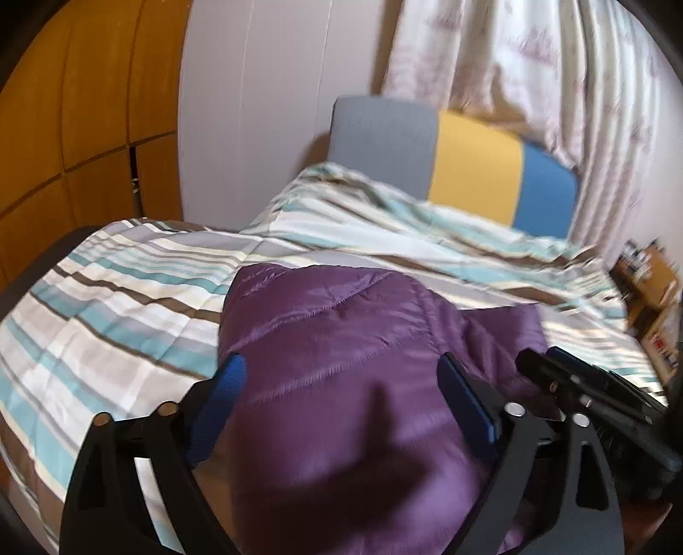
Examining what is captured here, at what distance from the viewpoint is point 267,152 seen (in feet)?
3.84

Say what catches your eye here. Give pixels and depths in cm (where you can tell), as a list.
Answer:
- patterned curtain (555, 63)
- purple quilted jacket (341, 333): 19.6 cm
- striped bedcover (127, 307): 28.9 cm

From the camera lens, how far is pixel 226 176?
127.0 centimetres

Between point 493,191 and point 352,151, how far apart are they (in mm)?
551

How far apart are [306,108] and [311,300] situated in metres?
1.17

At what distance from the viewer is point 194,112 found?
104.8 centimetres

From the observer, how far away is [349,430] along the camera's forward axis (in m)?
0.14

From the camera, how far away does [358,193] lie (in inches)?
30.95

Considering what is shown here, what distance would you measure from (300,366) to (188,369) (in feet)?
0.52

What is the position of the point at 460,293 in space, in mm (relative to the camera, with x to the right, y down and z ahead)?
(206, 13, 424)

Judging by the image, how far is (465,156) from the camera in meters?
0.80

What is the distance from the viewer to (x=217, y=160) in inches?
47.93

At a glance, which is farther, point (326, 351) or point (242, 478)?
point (326, 351)

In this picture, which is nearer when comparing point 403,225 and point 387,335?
point 387,335

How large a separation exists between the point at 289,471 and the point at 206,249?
0.40 metres

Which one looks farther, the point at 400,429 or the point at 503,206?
the point at 503,206

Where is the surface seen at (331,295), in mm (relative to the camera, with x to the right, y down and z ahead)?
(-8, 8, 224)

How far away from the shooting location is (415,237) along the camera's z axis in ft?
1.90
